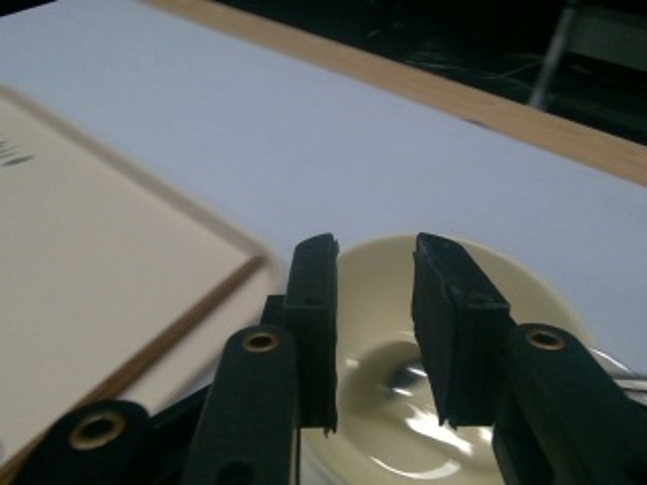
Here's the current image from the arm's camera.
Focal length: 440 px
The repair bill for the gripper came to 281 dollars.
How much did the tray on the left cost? Can't tell from the photo
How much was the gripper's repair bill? 281 dollars
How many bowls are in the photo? One
How far is the tray at pixel [39, 251] from me, looking through this camera? 28.4 cm
depth of pixel [239, 247] 28.3 cm
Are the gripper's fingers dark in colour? Yes, they are
